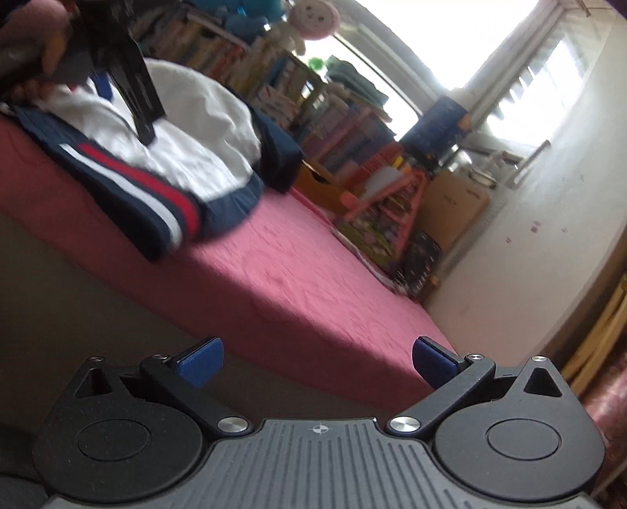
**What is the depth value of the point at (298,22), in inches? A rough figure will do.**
approximately 24 in

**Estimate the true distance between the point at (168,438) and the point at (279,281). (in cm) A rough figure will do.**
approximately 17 cm

